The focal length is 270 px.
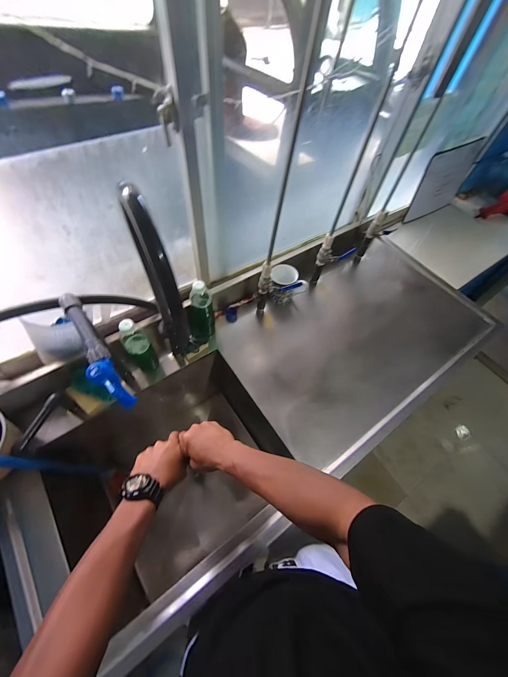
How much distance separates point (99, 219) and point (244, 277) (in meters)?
0.414

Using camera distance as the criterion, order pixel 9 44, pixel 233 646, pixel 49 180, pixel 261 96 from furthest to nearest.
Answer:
pixel 261 96
pixel 49 180
pixel 9 44
pixel 233 646

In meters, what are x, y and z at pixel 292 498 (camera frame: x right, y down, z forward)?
(0.053, 0.219, 0.376)

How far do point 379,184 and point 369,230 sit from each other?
0.178 meters

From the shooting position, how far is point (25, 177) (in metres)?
0.490

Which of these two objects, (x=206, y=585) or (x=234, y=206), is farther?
(x=234, y=206)

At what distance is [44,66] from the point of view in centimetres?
42.8

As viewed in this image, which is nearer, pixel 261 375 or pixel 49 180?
pixel 49 180

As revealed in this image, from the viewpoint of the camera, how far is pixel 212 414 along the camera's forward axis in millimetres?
1082

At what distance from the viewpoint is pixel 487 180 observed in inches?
56.44

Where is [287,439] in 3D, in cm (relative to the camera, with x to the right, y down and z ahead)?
(8.8, 26.5, 72.2)

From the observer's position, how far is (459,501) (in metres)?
1.374

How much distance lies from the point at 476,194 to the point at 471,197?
2.6 cm

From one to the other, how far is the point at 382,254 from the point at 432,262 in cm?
60.4

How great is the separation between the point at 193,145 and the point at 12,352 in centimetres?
71.0

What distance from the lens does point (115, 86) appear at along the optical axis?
0.487 metres

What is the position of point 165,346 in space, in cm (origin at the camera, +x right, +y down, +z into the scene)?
(-26.8, 2.3, 83.4)

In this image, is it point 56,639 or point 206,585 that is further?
point 206,585

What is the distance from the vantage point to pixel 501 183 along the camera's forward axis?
142.4 centimetres

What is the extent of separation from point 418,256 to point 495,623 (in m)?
1.739

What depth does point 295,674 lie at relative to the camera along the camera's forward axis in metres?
0.278

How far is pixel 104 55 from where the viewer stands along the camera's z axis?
454mm

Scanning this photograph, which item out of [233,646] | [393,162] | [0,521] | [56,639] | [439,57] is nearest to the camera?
[56,639]
